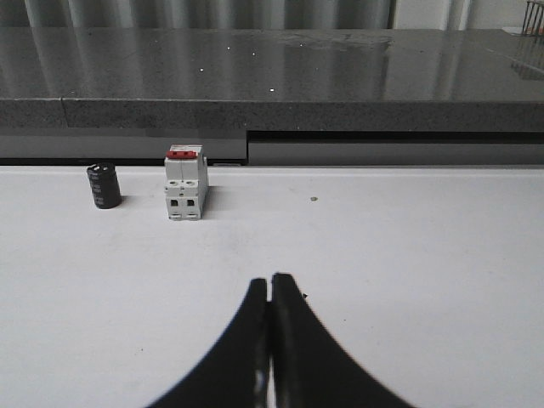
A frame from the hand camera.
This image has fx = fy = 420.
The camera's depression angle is 31 degrees.
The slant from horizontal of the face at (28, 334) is 0 degrees.
